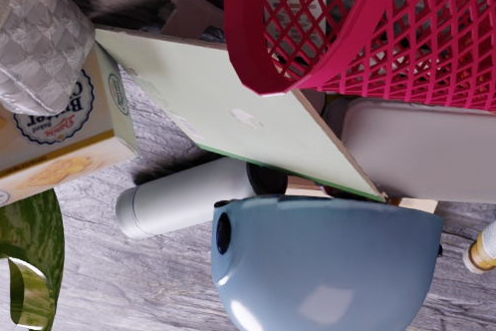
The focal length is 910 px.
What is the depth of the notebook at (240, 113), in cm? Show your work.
Edge pixels: (103, 28), (381, 199)
True span across the line of sight ≈ 27.6 cm
Span in the image = sqrt((381 - 103)^2 + (199 - 28)^2) = 326 px
Depth = focal length * true span / span in the image = 910 * 27.6 / 326 = 77.0 cm
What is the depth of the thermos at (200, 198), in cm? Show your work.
Edge pixels: (119, 227), (285, 174)
True span across the line of sight ≈ 20.2 cm
Span in the image = sqrt((285 - 119)^2 + (227 - 174)^2) = 174 px
Depth = focal length * true span / span in the image = 910 * 20.2 / 174 = 105.6 cm
